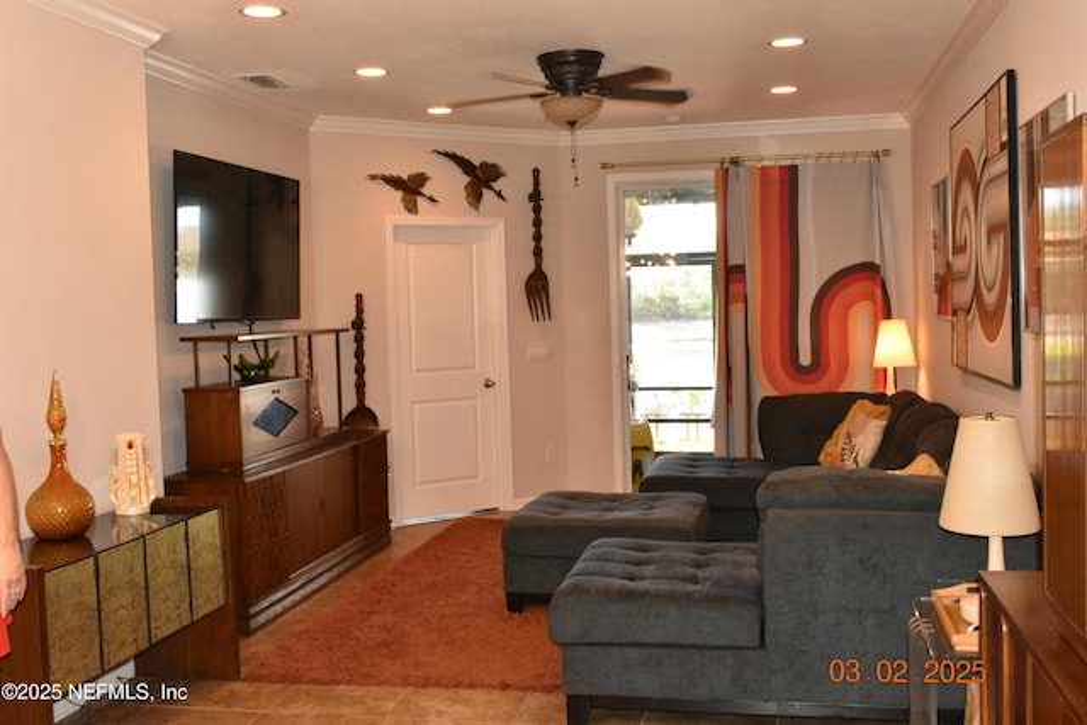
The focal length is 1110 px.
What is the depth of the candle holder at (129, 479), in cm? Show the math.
Endpoints: (126, 432), (134, 515)
Real size ≈ 30.6 cm
Size in pixels = sqrt((134 - 126)^2 + (515 - 432)^2) = 83 px
Depth = focal length * real size / size in pixels = 1110 * 30.6 / 83 = 409.2 cm
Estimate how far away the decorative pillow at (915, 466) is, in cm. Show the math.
Endpoints: (888, 471), (944, 474)
Real size ≈ 18.6 cm
Size in pixels = sqrt((944 - 888)^2 + (474 - 471)^2) = 56 px
Depth = focal length * real size / size in pixels = 1110 * 18.6 / 56 = 368.7 cm
